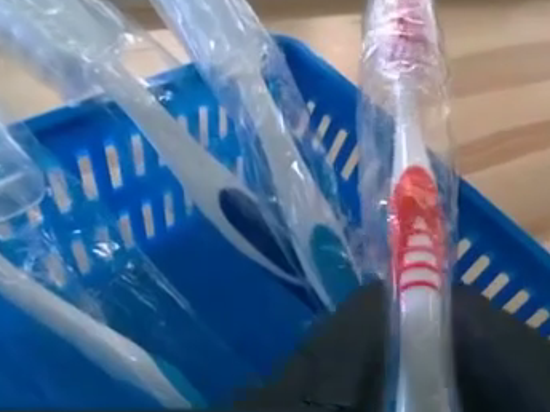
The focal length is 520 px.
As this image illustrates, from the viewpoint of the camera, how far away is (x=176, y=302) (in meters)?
0.163

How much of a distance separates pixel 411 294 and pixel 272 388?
0.119 feet

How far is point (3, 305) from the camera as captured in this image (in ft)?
0.338

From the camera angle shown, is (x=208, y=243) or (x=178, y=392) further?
(x=208, y=243)

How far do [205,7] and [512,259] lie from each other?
4.13 inches

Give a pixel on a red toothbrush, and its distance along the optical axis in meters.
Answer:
[408,232], 0.099 meters

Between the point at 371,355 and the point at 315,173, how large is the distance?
0.251ft

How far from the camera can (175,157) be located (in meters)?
0.120

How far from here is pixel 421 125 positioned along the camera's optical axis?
116 millimetres

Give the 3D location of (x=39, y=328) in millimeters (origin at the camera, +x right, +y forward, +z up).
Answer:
(-43, 103, -23)

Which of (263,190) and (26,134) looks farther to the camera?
(263,190)

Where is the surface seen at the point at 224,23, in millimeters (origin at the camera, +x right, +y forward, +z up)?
(-12, 138, 47)

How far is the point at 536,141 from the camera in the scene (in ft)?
0.836

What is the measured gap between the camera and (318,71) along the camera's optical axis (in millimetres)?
155

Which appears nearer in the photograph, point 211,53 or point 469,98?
point 211,53

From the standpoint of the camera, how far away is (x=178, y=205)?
0.169 meters

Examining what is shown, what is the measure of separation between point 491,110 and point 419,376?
21.9 centimetres

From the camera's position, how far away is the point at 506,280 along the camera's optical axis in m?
0.140
